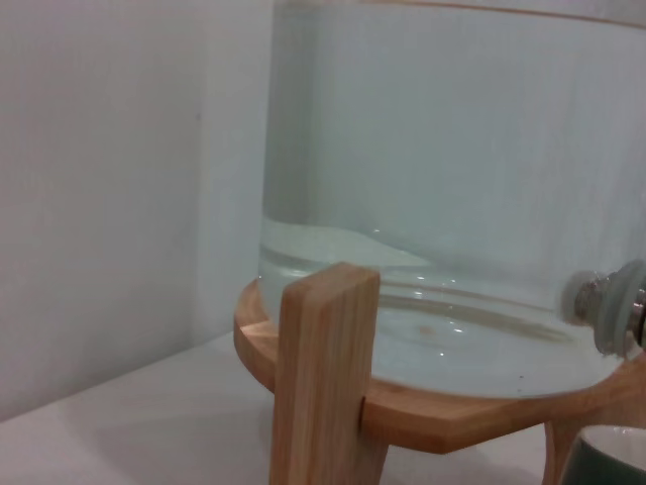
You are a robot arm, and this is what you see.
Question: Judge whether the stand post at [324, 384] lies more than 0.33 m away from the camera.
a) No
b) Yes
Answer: a

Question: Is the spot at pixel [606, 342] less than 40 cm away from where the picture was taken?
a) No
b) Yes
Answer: b

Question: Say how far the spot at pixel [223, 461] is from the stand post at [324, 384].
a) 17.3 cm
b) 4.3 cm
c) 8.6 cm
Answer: a

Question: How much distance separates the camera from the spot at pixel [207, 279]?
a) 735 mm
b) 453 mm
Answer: b

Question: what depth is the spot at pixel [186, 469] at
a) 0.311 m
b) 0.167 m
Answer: a

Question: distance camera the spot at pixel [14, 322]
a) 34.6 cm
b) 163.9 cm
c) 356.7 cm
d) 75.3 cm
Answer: a

